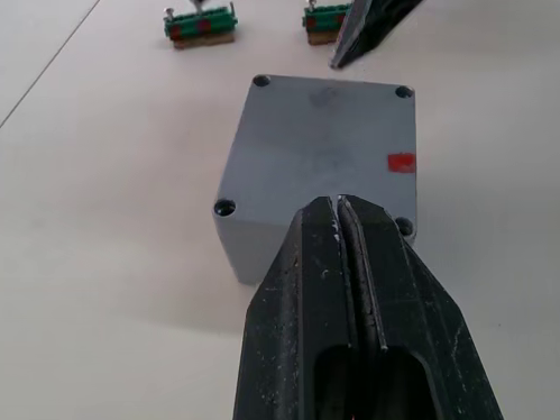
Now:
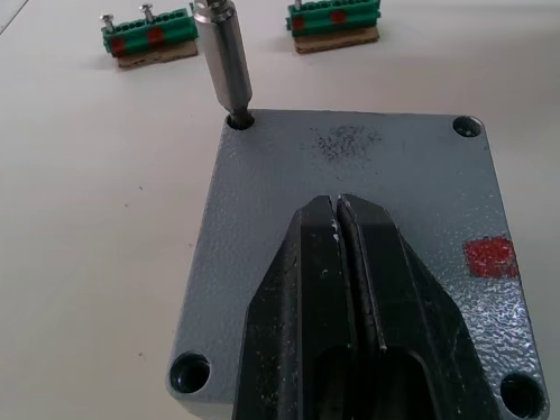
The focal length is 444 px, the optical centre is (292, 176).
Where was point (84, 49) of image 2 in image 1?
[149, 35]
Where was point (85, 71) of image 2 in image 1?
[149, 50]
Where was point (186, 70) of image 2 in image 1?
[225, 52]
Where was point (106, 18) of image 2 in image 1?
[168, 10]
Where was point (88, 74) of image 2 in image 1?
[151, 53]
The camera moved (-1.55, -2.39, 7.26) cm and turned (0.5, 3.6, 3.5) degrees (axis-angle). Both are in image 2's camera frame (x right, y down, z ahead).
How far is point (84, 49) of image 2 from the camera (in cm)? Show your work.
Same point in image 1: (149, 35)
Lens distortion: small
With the camera's turn undone = (149, 35) rotated by (-0.5, -3.6, -3.5) degrees = (109, 46)
Parallax in x = 109 - 84 = 25 px
Pixels from centre = 109 - 292 = -183 px
Depth = (focal length * move right - pixels from centre * move ahead) / parallax = (444 * (-1.55) - (-183) * 7.26) / 25 = (-688.2 - (-1328.58)) / 25 = 640.38 / 25 = 25.6 cm
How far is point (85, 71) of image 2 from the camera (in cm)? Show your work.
Same point in image 1: (149, 50)
Lens distortion: small
With the camera's turn undone = (149, 50) rotated by (-0.5, -3.6, -3.5) degrees = (110, 61)
Parallax in x = 110 - 85 = 25 px
Pixels from centre = 110 - 292 = -182 px
Depth = (focal length * move right - pixels from centre * move ahead) / parallax = (444 * (-1.55) - (-182) * 7.26) / 25 = (-688.2 - (-1321.32)) / 25 = 633.12 / 25 = 25.3 cm
